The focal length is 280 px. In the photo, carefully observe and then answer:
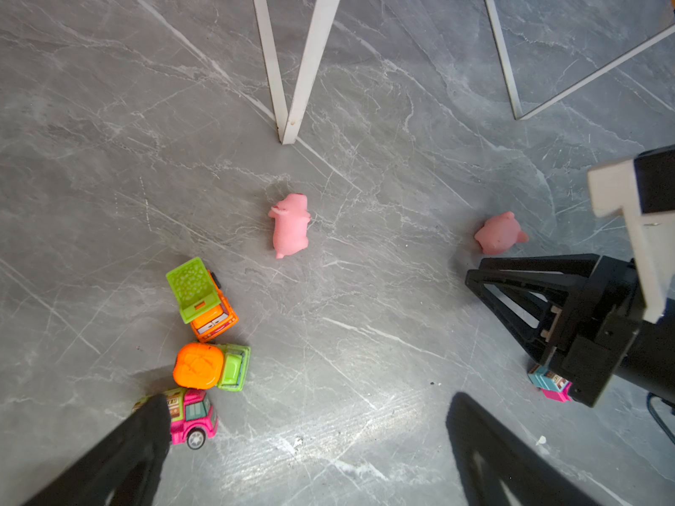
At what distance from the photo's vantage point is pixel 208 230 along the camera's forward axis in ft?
0.716

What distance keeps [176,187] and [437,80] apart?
0.944 ft

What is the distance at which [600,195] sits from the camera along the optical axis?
187mm

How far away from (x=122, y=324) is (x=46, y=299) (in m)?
0.051

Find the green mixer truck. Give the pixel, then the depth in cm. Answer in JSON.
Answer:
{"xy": [210, 365], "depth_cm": 17.7}

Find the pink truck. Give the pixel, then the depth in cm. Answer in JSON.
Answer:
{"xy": [190, 414], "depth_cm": 17.8}

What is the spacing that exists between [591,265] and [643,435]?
0.262 meters

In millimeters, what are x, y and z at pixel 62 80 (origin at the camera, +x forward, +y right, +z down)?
(194, -209, -122)

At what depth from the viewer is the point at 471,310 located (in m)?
0.295

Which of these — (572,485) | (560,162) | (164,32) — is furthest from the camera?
(560,162)

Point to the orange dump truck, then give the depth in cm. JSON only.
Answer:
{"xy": [201, 297], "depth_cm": 18.3}

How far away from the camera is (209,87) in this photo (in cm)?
23.2

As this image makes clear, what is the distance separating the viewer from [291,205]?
0.706 ft

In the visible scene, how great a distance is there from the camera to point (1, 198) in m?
0.173

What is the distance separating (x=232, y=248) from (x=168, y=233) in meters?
0.049

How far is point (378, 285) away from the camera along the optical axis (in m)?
0.263

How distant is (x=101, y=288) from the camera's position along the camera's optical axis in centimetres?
18.9

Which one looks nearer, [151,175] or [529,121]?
[151,175]

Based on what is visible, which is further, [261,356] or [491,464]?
[261,356]

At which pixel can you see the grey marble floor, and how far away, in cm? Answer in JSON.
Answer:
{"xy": [47, 175], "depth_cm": 18.4}

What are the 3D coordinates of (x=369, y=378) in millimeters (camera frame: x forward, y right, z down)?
(250, 26, 101)
